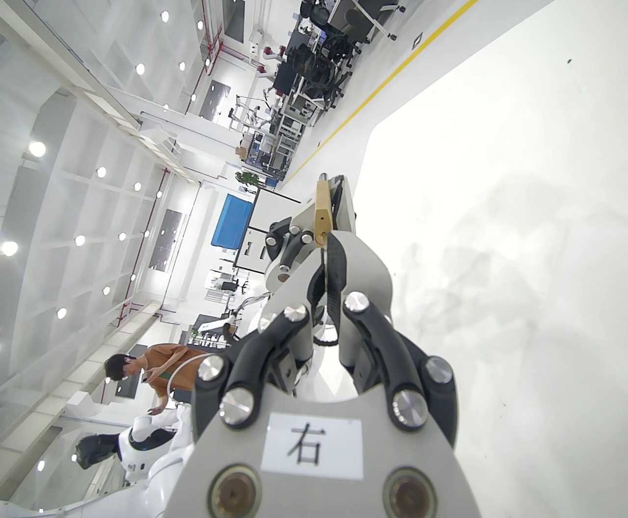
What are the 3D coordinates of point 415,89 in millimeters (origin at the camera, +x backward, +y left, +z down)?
(-1915, -768, -1278)

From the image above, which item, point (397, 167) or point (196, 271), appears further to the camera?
point (196, 271)

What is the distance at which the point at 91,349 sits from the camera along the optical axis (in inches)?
195.82

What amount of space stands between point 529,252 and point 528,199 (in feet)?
0.174

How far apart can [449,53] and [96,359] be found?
781.3 cm

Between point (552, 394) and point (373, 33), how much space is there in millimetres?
4637

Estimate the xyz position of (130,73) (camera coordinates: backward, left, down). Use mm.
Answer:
(-3961, 3496, -3113)

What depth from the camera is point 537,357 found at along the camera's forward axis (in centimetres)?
18.2

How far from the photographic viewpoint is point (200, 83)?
573.7 cm

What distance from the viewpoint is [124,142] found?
4577mm

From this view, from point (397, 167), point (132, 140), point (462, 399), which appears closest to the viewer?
point (462, 399)

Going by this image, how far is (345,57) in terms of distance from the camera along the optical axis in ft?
12.701

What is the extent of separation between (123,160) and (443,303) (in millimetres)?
6496

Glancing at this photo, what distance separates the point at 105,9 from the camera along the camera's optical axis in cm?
292.7

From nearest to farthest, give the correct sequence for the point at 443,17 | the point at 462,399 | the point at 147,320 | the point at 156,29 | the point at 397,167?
the point at 462,399, the point at 397,167, the point at 443,17, the point at 156,29, the point at 147,320

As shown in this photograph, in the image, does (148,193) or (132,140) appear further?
(148,193)

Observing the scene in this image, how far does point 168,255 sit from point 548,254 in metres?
7.010

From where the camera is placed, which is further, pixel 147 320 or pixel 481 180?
pixel 147 320

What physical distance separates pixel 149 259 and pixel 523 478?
23.605 ft

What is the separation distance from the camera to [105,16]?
118.31 inches

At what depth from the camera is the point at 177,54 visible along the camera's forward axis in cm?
493.8

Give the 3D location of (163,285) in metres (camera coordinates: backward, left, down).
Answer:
(-5.886, 4.071, 1.030)

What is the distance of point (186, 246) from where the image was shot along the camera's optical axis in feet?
19.430
